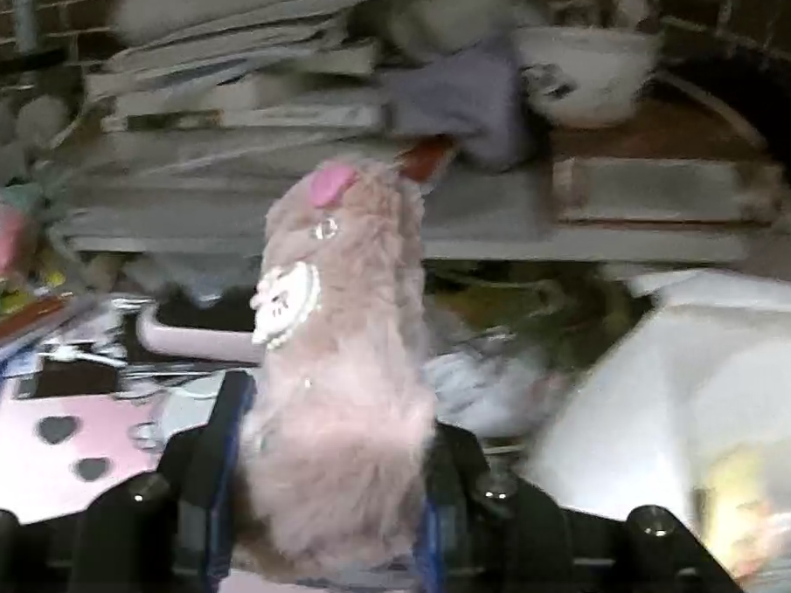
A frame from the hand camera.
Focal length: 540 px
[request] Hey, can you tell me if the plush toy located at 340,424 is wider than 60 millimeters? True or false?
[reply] False
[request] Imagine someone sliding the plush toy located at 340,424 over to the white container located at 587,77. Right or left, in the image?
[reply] right
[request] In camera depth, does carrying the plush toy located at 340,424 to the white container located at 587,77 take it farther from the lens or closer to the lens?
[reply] farther
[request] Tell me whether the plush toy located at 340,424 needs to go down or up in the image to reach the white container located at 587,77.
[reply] up
